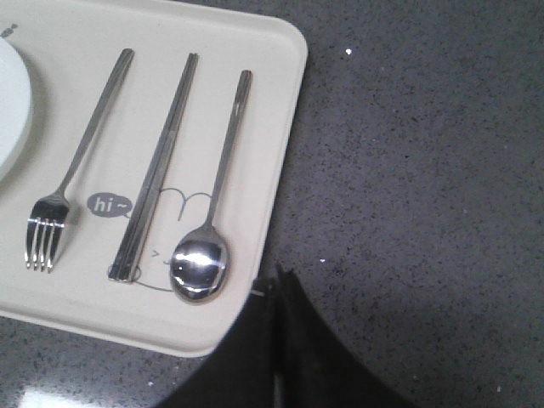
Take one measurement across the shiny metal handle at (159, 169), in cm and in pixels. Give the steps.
Real size ≈ 15.1 cm
Edges: (119, 280), (188, 94)
Apparent size = √((188 − 119)² + (280 − 94)²) = 198 px
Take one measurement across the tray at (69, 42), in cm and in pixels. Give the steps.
Real size ≈ 18.8 cm
Edges: (22, 152), (273, 194)
Apparent size = √((273 − 22)² + (194 − 152)²) = 254 px
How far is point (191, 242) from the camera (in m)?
0.271
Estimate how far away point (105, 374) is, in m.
0.253
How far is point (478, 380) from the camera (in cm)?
25.2
